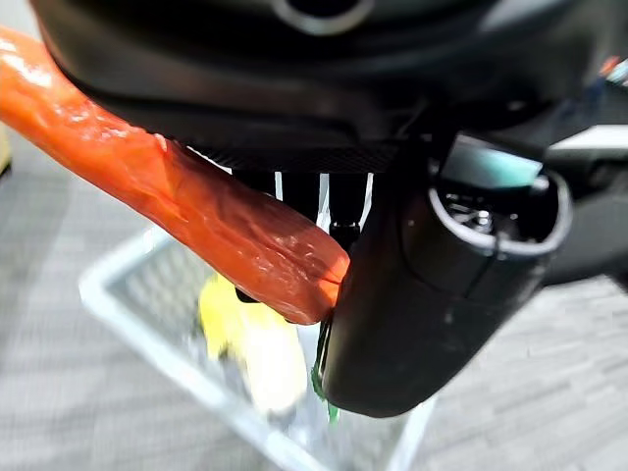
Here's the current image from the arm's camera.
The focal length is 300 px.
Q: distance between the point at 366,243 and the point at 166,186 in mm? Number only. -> 57
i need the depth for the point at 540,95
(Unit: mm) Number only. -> 46
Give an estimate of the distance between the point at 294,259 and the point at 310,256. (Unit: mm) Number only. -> 5
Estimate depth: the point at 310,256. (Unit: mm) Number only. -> 86
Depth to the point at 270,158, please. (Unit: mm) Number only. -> 74
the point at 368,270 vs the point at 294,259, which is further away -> point at 294,259
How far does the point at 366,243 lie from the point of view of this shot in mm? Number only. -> 62
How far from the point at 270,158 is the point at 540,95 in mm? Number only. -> 55
